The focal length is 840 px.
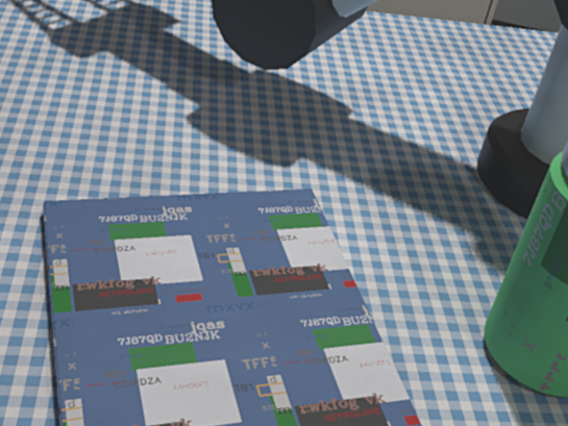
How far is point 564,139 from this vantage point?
54.7 centimetres

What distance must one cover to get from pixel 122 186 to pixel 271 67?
132mm

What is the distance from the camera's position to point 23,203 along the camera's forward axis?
1.658 ft

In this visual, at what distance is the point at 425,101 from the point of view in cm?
67.5

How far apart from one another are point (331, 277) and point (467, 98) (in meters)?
0.278

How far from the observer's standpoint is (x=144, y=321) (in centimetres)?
43.2

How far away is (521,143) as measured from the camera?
577 mm

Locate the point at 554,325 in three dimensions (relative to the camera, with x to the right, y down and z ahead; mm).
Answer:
(134, 56, 412)

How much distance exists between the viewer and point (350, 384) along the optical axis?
41.8 cm

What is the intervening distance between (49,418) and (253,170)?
232mm

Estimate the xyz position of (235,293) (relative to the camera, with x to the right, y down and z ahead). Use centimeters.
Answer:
(-2.7, 4.4, 45.7)

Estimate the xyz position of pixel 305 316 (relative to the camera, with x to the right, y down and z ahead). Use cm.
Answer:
(1.2, 5.5, 45.1)

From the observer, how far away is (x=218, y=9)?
0.573 meters

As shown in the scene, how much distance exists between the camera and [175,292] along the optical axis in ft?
1.481

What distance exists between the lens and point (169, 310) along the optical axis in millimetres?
440
